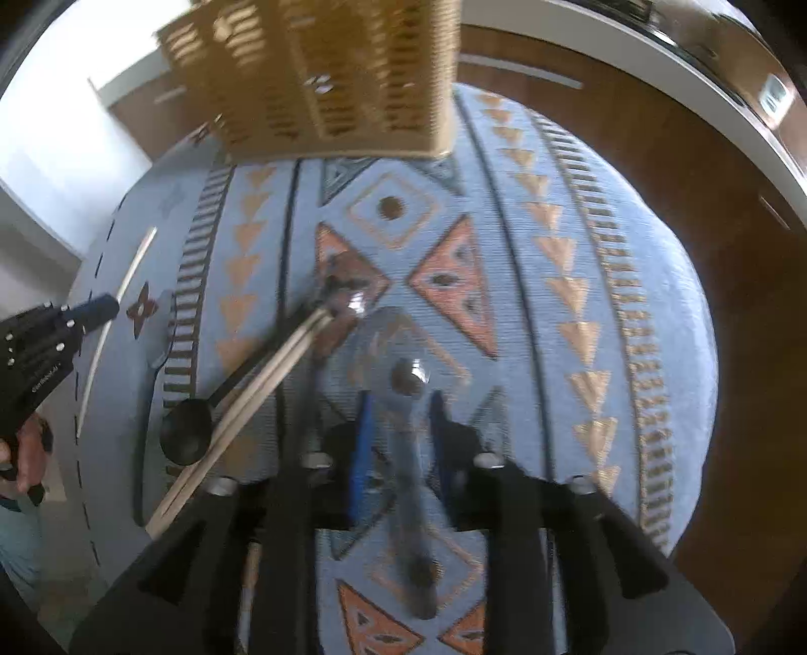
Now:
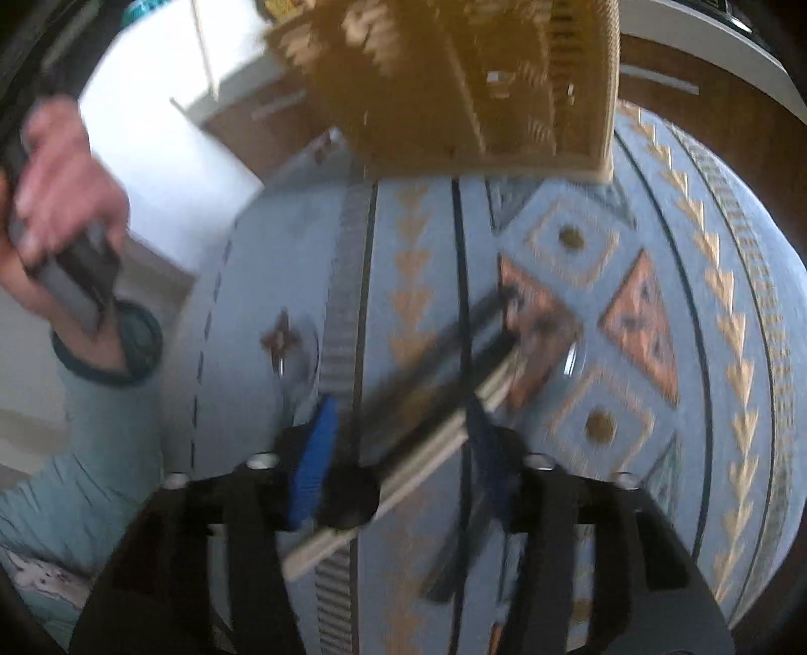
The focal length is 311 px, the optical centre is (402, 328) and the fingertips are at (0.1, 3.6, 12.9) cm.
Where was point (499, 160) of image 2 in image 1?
[338, 143]
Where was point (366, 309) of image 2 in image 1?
[206, 276]
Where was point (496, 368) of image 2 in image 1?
[305, 324]
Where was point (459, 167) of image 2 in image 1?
[304, 149]
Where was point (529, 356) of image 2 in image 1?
[335, 313]
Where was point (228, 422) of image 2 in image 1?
[99, 392]
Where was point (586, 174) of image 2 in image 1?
[419, 151]
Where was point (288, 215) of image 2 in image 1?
[161, 196]
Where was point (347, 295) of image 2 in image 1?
[194, 264]
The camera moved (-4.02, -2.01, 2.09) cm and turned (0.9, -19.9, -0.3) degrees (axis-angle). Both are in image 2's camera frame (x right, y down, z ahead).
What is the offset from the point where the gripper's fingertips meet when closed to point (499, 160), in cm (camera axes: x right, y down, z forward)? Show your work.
In image 1: (338, 143)
Lens distortion: too large to triangulate
Depth by eye ≈ 16.9 cm
Right of the camera ≈ 6.1 cm
Down from the camera ≈ -10.6 cm
Offset = (right, down, depth) − fingertips = (6.1, -10.6, 16.9) − (0.1, 3.6, 12.9) = (6.0, -14.2, 4.0) cm
Is that point where the fingertips would close? no
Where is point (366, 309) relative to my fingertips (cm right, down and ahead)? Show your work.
In image 1: (206, 276)
Lens distortion: too large to triangulate
Depth by eye ≈ 18.8 cm
Right of the camera = (x − centre x) × depth / focal length = (366 − 402) × 18.8 / 311 = -2.2 cm
Down from the camera = (y − centre y) × depth / focal length = (309 − 328) × 18.8 / 311 = -1.1 cm
Offset = (right, down, depth) − fingertips = (-2.2, -1.1, 18.8) − (0.1, 3.6, 12.9) = (-2.3, -4.7, 5.9) cm
Is that point where the fingertips would close? no
